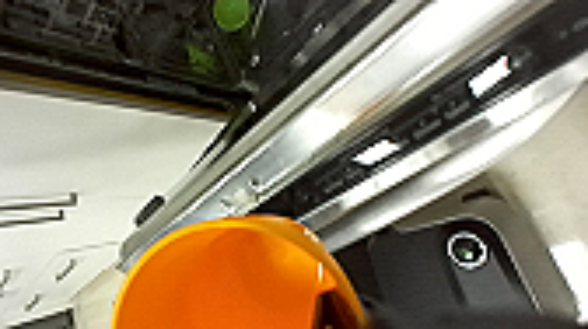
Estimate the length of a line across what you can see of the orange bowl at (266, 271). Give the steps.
Real size ≈ 8.4 cm
Opposite edges: (131, 271), (341, 271)
Size in the image = 341 - 131 = 210 px
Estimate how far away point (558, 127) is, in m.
0.658
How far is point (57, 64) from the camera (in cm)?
58.0
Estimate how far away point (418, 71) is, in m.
0.230
